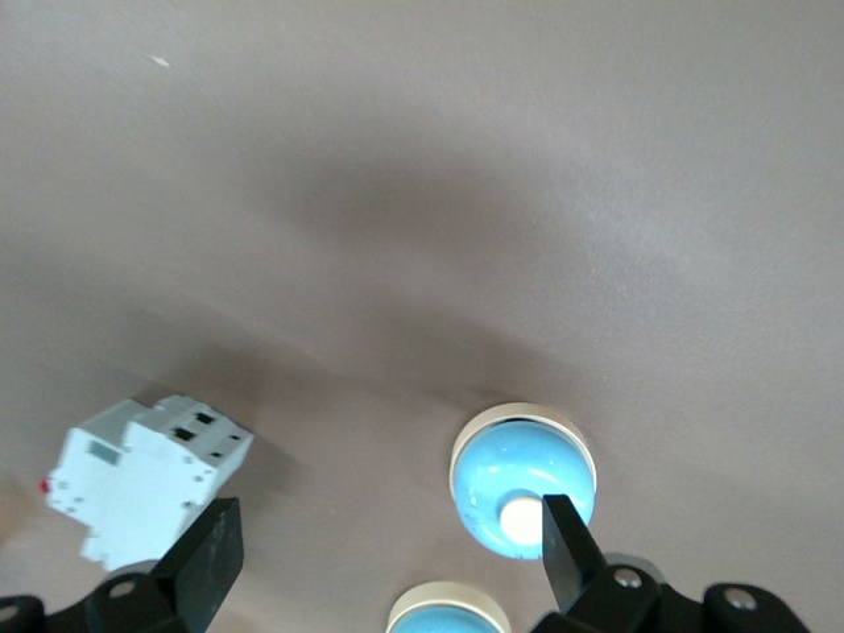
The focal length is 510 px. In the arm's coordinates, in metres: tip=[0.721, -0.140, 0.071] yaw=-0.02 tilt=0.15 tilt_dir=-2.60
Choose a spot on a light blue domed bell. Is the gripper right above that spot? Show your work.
Light blue domed bell: pixel (520, 451)
Going straight down, the gripper lands at: (421, 415)
Gap right in the image ≈ 0.044 m
Gap up in the image ≈ -0.004 m
Image right, in the arm's axes = (cos(yaw), sin(yaw)) = (cos(-0.02), sin(-0.02)) = (1.000, -0.020)
Image up, in the arm's axes = (-sin(yaw), cos(yaw)) = (0.020, 1.000)
Move = gap right × image right + gap up × image up = 0.044 × (1.000, -0.020) + (-0.004) × (0.020, 1.000) = (0.044, -0.005) m
Target = tip + move = (0.721, -0.140) + (0.044, -0.005) = (0.765, -0.145) m
Length of the move = √(0.044² + (-0.005)²) = 0.044 m
Lined up (within 0.02 m)? 0.044 ≥ 0.02, so no
